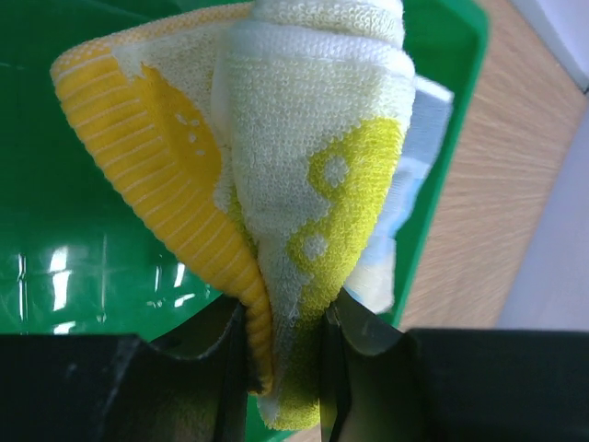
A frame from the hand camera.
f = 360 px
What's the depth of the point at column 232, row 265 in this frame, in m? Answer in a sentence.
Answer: It's 0.094 m away.
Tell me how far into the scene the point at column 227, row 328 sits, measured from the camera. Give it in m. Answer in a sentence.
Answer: Its depth is about 0.078 m.
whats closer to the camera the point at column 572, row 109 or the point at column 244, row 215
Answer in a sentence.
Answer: The nearer one is the point at column 244, row 215.
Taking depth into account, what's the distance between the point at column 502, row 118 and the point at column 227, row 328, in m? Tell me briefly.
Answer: approx 0.478 m
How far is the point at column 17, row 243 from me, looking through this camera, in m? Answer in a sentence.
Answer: It's about 0.133 m away.
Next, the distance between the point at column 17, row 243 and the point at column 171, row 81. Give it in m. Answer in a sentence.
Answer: My estimate is 0.096 m.
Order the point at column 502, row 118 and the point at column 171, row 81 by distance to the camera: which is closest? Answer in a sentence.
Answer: The point at column 171, row 81 is closer to the camera.
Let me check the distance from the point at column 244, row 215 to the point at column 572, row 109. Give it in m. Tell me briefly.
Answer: About 0.829 m, straight-line.
